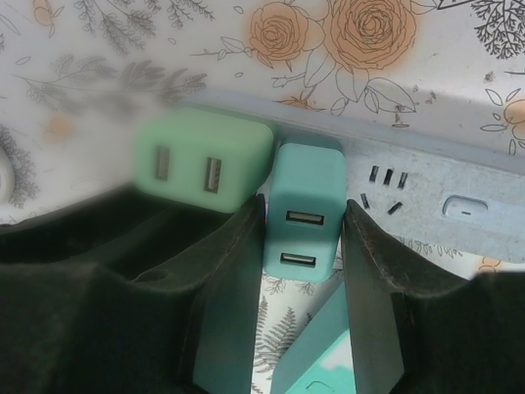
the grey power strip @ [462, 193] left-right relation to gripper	right
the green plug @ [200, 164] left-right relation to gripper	left
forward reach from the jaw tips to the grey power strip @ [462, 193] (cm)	1.2
